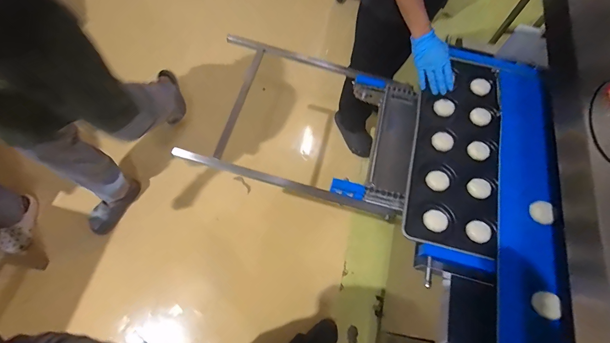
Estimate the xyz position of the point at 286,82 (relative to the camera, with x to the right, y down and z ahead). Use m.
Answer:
(-0.102, -0.486, 1.719)

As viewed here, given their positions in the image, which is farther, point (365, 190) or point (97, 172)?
point (97, 172)

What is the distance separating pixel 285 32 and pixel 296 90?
50.7 centimetres

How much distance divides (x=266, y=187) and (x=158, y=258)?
601 millimetres

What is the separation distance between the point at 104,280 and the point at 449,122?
1541 millimetres

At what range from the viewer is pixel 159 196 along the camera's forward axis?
150.4 centimetres

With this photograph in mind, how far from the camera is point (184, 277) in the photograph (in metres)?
1.459

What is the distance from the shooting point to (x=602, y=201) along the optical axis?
1.712 feet

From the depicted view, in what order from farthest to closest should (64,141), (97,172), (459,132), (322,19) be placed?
(322,19)
(97,172)
(64,141)
(459,132)

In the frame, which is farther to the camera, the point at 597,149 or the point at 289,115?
the point at 289,115

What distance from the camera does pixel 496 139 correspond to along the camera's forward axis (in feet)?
2.870

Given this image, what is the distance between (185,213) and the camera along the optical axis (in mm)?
1518

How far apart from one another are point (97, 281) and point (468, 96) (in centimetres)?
164.7

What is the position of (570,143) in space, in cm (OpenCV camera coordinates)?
(61.9, -6.6, 73.1)

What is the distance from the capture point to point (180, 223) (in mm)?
1508

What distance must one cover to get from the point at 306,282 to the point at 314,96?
958mm

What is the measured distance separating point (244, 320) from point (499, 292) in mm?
1042

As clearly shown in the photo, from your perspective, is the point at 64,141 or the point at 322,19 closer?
the point at 64,141

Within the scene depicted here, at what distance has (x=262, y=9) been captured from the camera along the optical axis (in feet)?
6.389

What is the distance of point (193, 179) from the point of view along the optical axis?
152.4cm

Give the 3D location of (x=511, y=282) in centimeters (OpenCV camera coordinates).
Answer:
(44.7, 23.9, 67.8)

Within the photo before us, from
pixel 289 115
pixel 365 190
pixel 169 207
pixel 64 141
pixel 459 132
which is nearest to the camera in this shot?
pixel 365 190

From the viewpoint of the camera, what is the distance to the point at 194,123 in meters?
1.804
